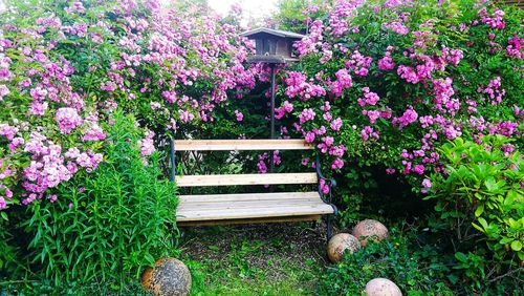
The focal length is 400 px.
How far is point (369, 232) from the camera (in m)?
3.795
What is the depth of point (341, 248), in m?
3.542
